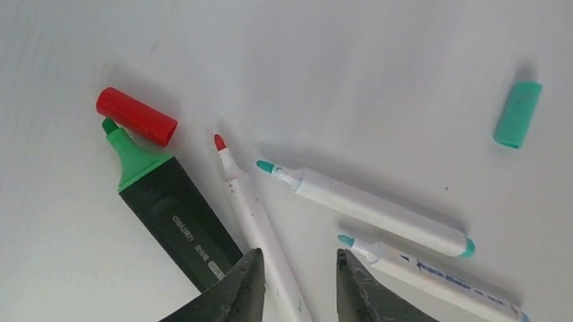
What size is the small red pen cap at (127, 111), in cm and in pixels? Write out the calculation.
Physical span ≈ 3.2 cm
Edge pixels: (98, 97), (171, 134)
Apparent span = √((171 − 98)² + (134 − 97)²) = 82 px
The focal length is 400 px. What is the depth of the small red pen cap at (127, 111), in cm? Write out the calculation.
Distance from the camera = focal length × physical span ÷ apparent span = 400 × 3.2 ÷ 82 = 15.6 cm
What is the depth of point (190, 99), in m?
0.173
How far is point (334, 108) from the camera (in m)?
0.182
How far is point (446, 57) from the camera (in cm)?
18.5
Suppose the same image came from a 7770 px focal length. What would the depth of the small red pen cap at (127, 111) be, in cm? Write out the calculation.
Distance from the camera = focal length × physical span ÷ apparent span = 7770 × 3.2 ÷ 82 = 303.2 cm
